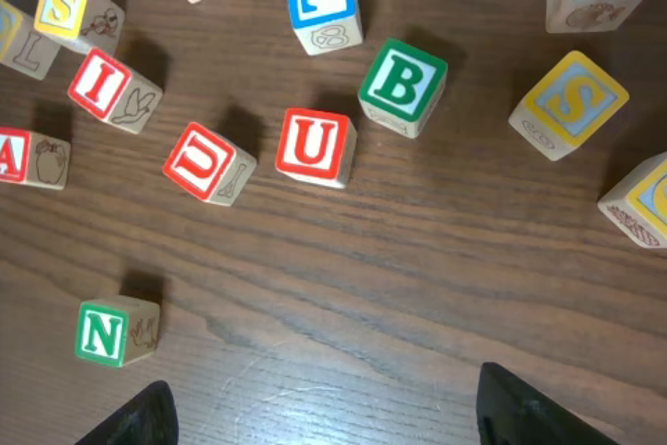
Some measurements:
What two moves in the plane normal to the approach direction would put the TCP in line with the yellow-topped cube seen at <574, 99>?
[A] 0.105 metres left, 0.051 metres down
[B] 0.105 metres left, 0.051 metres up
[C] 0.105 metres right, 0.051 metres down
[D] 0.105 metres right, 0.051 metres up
D
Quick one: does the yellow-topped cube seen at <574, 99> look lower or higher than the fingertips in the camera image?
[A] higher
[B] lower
A
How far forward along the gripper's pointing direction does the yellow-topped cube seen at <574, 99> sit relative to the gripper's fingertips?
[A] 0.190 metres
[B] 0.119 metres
B
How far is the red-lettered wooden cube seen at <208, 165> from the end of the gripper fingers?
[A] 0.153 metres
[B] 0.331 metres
A
